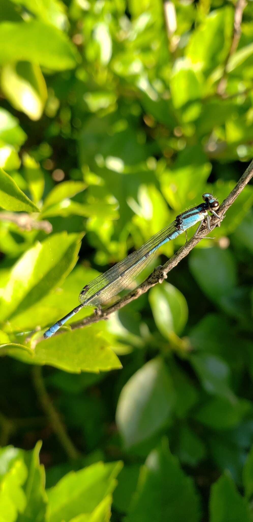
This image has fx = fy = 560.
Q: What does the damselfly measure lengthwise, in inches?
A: 1.5 in.
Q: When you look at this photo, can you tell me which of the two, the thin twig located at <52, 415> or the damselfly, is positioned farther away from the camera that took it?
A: The thin twig.
